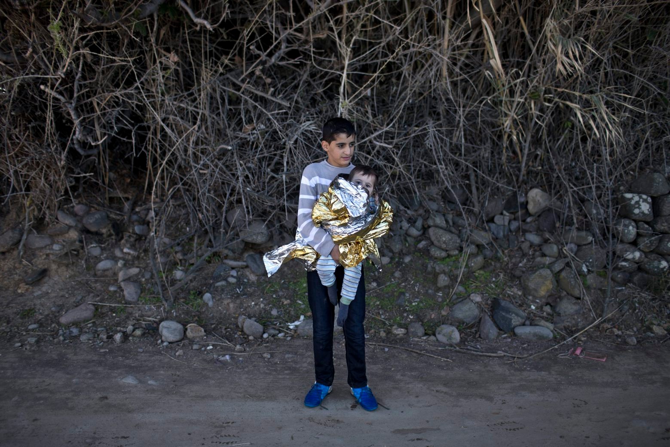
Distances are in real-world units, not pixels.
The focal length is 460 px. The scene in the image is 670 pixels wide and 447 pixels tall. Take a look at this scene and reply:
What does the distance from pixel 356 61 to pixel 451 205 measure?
5.40ft

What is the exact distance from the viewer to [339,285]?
273 cm

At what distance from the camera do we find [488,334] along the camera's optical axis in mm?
3656

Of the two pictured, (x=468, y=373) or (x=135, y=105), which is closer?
(x=468, y=373)

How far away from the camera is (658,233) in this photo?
410cm

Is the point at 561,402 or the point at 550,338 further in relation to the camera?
the point at 550,338

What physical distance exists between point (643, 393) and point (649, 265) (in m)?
1.46

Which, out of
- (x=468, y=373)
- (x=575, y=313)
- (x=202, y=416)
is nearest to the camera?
(x=202, y=416)

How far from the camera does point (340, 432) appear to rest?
2557 mm

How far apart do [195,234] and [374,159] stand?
178 cm

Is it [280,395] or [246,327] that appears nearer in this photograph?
[280,395]

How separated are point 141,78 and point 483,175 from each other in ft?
10.6

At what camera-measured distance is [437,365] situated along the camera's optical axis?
330 centimetres

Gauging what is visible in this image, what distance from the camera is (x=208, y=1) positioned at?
394 cm

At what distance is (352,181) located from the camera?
8.18ft

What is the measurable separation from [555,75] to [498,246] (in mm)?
1642

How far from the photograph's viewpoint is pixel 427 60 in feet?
14.2

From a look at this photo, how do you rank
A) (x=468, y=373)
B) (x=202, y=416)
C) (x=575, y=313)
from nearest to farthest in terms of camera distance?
1. (x=202, y=416)
2. (x=468, y=373)
3. (x=575, y=313)

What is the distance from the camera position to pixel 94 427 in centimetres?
255

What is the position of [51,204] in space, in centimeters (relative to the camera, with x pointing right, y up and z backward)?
(-260, 18, -426)

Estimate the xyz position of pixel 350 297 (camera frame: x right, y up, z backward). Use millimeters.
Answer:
(87, -416, -2598)

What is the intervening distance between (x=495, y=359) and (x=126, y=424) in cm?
248

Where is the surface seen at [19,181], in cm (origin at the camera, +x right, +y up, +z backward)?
(-291, 39, -427)
